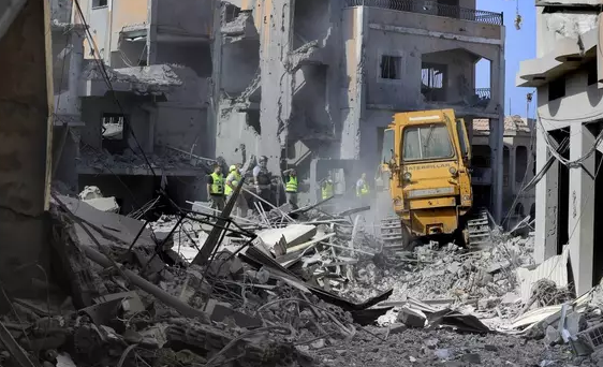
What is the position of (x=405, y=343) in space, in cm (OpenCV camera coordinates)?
(127, 196, 1007)

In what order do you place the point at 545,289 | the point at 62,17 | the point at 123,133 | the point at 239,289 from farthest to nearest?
the point at 123,133 > the point at 62,17 > the point at 545,289 > the point at 239,289

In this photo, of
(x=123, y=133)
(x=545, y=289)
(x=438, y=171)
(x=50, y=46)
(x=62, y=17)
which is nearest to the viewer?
(x=50, y=46)

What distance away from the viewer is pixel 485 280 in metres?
16.0

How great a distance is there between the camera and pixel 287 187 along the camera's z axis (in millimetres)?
27120

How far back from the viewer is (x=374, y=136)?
103 feet

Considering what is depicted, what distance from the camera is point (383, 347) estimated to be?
9769 mm

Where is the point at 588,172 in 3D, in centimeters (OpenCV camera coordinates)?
(477, -19, 1360)

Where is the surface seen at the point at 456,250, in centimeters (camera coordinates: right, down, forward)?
(357, 154, 1887)

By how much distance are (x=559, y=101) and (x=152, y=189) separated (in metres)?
20.2

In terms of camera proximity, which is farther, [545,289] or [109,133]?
[109,133]

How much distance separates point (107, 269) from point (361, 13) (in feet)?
78.8

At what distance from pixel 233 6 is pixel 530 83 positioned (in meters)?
22.1

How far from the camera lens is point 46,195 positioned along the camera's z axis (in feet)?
22.6

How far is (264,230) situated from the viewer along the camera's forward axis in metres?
18.6

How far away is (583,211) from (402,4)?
67.8 feet

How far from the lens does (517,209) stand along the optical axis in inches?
1413

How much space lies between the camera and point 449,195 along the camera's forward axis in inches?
739

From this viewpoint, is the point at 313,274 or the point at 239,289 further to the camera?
the point at 313,274

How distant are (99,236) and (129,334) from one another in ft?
11.5

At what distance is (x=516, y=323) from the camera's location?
1233 centimetres

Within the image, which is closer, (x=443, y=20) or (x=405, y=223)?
(x=405, y=223)

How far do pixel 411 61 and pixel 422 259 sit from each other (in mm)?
15445
